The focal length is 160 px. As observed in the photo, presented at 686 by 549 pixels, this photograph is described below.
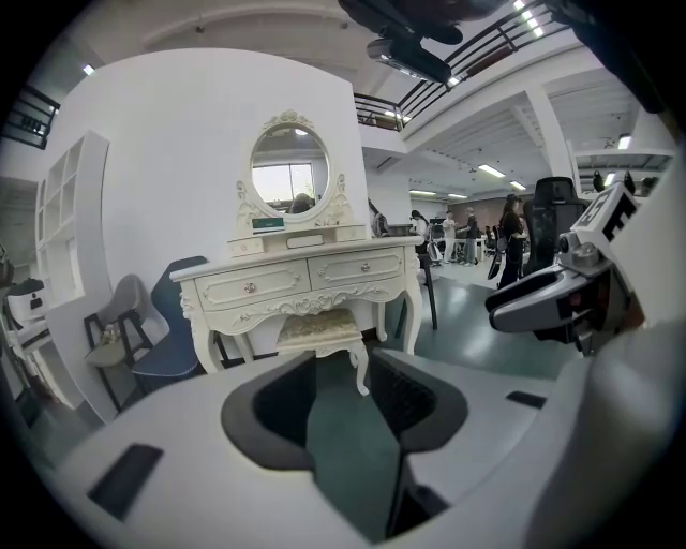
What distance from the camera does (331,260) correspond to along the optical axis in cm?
53.2

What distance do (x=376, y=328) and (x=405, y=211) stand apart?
356.7cm

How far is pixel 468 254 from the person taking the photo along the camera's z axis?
10.920 feet

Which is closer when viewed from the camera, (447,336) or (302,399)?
(302,399)

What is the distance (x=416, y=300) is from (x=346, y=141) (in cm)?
96.7

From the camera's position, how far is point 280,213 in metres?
0.76

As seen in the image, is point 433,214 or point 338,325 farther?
point 433,214

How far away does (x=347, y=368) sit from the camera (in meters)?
0.85

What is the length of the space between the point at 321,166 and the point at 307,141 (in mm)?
174

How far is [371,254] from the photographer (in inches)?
21.86

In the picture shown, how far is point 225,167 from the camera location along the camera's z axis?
626mm

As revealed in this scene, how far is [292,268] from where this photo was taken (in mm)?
500

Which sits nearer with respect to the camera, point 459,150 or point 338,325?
point 338,325

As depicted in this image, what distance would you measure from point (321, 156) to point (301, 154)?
107 millimetres

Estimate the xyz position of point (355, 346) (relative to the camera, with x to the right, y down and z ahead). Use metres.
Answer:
(0.051, 0.286, 0.590)

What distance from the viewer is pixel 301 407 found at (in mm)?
75

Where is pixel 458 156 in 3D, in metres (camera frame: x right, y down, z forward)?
(2.470, -2.503, 2.536)

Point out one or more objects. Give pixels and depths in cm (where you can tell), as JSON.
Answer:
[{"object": "ornate white dressing table", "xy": [298, 278], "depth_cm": 51.1}, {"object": "grey chair", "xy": [131, 294]}, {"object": "cream stool", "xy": [319, 335], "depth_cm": 58.1}]
